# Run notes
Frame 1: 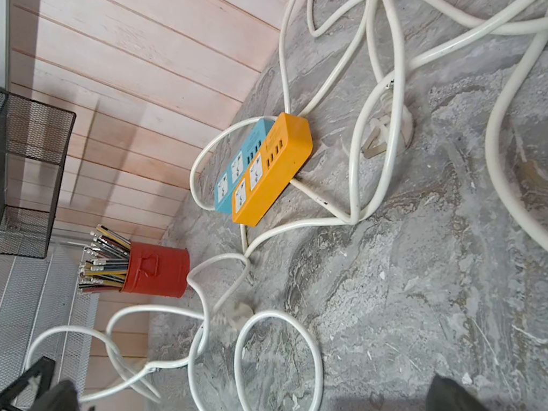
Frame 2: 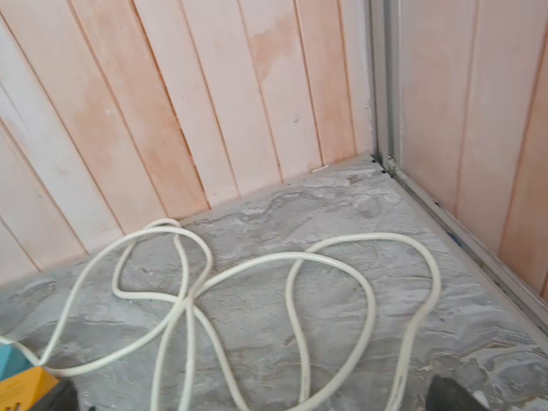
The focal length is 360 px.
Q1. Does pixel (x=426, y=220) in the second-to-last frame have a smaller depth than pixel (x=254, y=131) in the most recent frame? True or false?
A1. True

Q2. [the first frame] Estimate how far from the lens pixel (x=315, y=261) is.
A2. 0.375 m

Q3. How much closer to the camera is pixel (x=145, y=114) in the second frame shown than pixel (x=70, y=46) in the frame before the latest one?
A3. 0.093 m

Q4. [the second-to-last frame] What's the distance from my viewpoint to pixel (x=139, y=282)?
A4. 0.663 m

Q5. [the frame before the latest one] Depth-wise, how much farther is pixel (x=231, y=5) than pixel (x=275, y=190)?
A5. 0.106 m

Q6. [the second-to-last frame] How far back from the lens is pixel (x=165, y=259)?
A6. 0.693 m

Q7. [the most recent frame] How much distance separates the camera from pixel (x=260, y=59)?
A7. 0.469 m

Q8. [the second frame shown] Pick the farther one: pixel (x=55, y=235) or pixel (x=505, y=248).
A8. Pixel (x=55, y=235)

